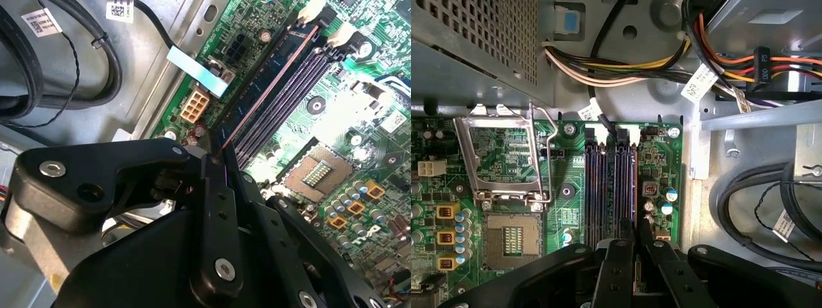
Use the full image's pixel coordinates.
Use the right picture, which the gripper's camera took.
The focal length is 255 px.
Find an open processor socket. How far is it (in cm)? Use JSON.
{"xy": [510, 234], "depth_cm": 17.9}
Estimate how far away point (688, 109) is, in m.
0.185
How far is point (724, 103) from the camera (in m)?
0.179
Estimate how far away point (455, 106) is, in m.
0.177
